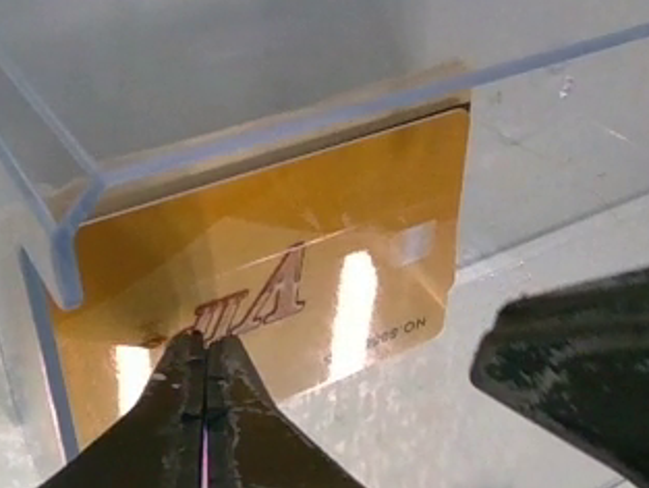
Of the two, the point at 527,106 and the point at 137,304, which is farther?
the point at 527,106

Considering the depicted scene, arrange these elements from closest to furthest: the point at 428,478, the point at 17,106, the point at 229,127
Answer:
the point at 17,106
the point at 229,127
the point at 428,478

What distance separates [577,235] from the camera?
0.234 m

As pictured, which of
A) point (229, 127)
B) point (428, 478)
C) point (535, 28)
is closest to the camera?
point (229, 127)

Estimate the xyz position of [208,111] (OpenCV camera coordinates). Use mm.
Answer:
(-20, -23, 153)

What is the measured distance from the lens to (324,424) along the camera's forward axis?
0.710 ft

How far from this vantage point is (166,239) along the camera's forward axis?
13.7 cm

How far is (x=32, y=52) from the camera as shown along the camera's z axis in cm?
13.0

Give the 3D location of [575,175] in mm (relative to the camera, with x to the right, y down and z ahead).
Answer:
(59, -16, 221)

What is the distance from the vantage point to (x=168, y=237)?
137 mm

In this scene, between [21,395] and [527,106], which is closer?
[21,395]

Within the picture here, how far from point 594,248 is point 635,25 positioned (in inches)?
2.41

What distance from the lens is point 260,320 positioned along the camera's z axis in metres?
0.159

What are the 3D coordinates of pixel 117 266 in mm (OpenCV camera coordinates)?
(-32, 3, 134)

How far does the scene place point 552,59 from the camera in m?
0.196

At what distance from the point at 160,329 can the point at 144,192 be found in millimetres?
25

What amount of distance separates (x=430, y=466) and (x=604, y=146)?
98mm

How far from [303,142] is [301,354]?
44mm

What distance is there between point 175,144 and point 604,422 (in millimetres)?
82

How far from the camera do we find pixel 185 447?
9.4 cm

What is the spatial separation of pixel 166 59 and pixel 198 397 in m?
0.060

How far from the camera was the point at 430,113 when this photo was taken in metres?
0.158

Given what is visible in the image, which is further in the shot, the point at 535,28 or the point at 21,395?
the point at 535,28
